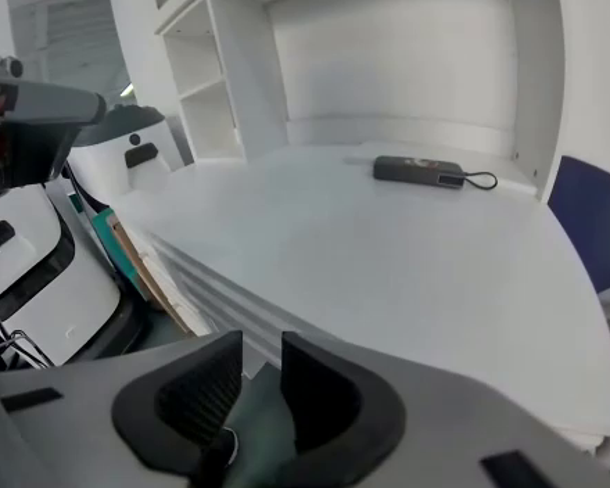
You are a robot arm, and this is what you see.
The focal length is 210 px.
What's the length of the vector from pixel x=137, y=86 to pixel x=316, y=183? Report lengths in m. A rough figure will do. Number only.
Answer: 1.67
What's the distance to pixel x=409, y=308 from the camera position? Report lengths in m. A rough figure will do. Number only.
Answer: 0.17
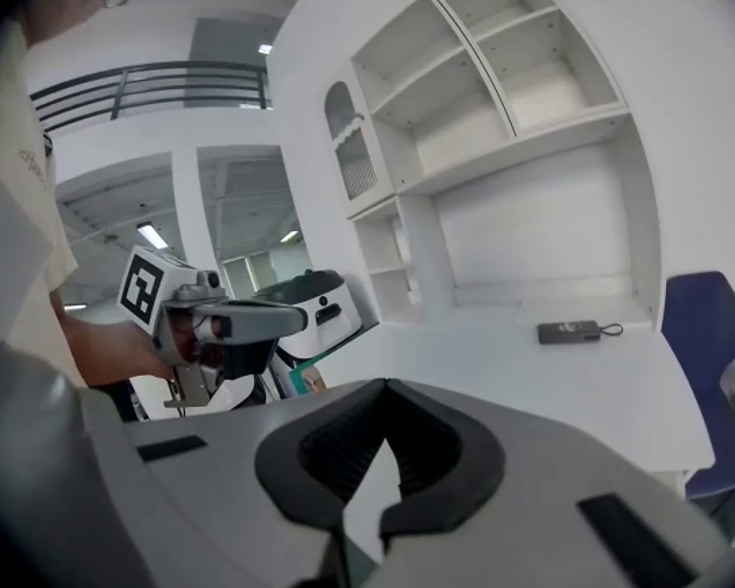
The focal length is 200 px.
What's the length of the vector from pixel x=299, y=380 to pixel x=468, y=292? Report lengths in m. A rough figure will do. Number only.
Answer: 0.85
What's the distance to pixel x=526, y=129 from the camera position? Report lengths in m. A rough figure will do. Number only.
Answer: 0.31
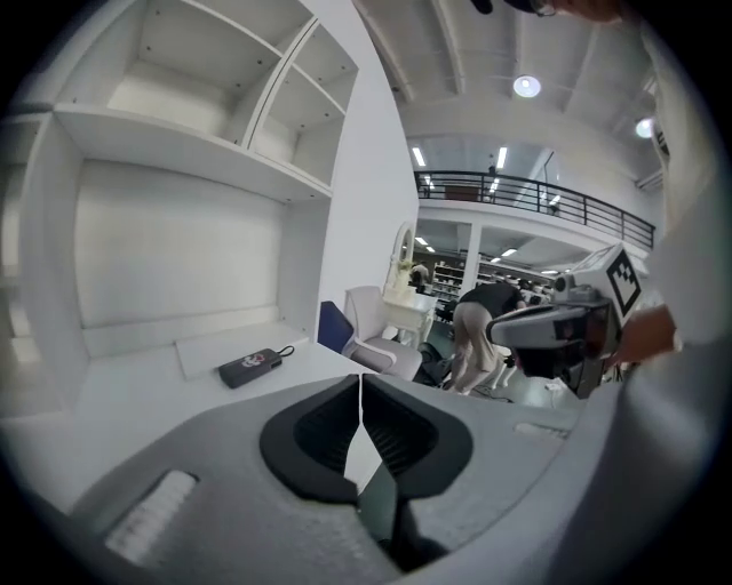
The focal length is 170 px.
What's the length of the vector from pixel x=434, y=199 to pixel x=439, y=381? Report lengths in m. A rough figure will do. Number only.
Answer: 4.04
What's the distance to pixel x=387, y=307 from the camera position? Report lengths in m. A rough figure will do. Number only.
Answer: 1.62
